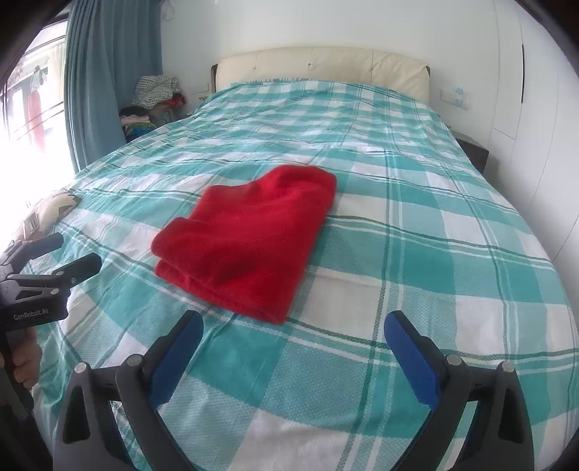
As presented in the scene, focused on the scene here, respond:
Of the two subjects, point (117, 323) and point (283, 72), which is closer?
point (117, 323)

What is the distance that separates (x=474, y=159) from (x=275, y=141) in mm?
1333

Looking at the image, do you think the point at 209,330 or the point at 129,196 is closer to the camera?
the point at 209,330

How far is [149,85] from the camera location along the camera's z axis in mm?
1431

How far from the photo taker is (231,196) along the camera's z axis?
34.3cm

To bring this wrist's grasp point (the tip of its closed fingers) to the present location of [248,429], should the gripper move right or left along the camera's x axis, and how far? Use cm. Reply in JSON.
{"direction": "left", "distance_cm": 3.6}

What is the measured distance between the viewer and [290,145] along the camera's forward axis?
2.005ft

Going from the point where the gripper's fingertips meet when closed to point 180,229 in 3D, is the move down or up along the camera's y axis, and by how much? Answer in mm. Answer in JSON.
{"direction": "up", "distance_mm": 60}

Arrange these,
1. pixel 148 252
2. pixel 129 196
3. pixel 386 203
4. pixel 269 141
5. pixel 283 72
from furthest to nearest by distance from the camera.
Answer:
pixel 283 72
pixel 269 141
pixel 129 196
pixel 386 203
pixel 148 252

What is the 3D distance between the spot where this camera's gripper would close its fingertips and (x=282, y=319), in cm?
8.2

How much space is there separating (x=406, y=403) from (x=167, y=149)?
0.96m

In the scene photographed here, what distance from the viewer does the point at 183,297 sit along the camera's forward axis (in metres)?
0.23

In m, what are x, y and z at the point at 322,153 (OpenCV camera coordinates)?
(0.078, -0.249, 0.541)

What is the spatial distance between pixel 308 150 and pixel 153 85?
218.2cm

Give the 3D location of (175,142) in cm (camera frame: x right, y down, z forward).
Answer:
(-48.3, -44.2, 75.3)

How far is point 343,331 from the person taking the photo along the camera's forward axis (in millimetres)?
200

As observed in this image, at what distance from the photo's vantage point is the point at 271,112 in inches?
40.83

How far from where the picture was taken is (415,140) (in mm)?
688

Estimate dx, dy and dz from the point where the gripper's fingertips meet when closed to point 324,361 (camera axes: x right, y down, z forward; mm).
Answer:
(27, 62, 48)

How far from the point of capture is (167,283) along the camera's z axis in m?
0.25

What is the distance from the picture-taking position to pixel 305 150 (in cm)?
57.7

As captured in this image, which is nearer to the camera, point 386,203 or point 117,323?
point 117,323

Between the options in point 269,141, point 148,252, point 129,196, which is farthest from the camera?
point 269,141

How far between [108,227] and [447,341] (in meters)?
0.59

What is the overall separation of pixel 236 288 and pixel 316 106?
1204 mm

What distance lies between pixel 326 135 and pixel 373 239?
0.56 meters

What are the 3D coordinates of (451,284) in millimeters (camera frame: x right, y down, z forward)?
(196, 43, 221)
